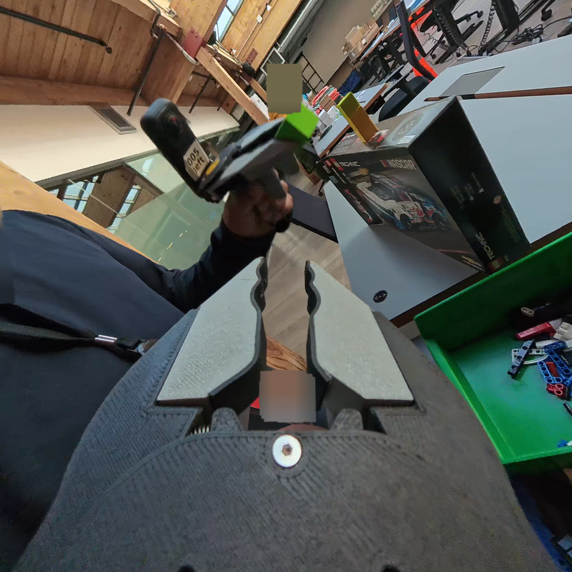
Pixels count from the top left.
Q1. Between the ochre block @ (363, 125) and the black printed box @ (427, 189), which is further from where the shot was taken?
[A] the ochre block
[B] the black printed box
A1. [A] the ochre block

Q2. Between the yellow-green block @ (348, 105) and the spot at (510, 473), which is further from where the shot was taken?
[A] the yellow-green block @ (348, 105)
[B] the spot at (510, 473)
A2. [A] the yellow-green block @ (348, 105)

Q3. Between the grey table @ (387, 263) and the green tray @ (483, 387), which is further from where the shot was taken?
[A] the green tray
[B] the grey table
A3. [B] the grey table

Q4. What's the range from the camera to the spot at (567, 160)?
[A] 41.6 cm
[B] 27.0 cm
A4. [A] 41.6 cm

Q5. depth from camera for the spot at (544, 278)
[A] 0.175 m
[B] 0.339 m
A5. [B] 0.339 m

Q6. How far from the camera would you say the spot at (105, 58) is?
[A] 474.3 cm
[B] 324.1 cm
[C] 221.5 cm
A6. [B] 324.1 cm

